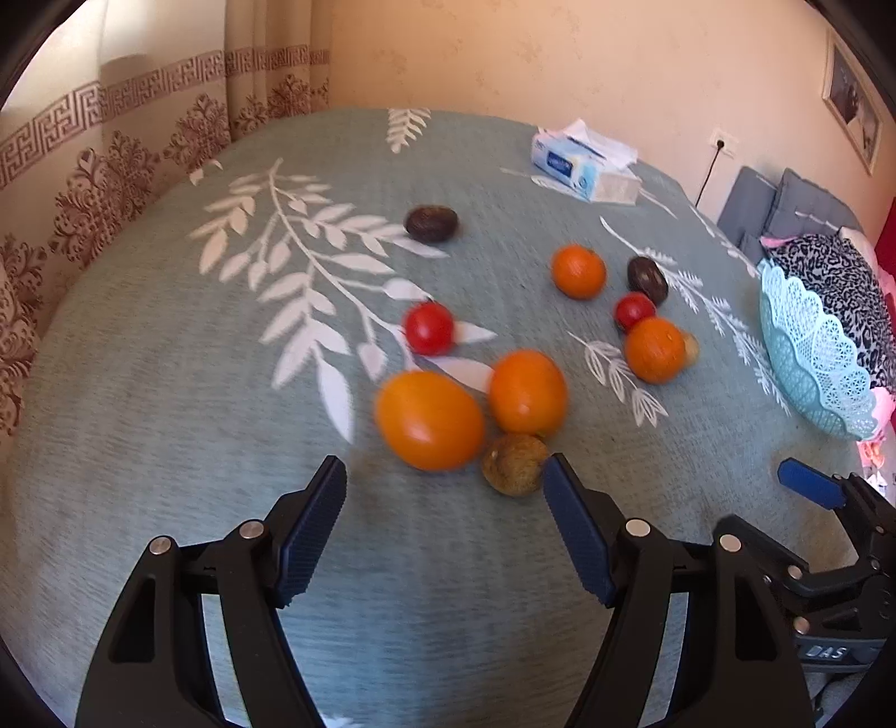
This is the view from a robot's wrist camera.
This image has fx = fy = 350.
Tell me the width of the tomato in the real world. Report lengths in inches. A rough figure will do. 1
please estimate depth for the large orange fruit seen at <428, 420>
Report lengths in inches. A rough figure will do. 5
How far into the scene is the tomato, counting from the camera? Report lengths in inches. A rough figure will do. 6
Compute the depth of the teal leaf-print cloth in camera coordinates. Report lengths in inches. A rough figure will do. 5
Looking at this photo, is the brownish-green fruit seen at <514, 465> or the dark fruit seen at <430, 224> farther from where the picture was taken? dark fruit
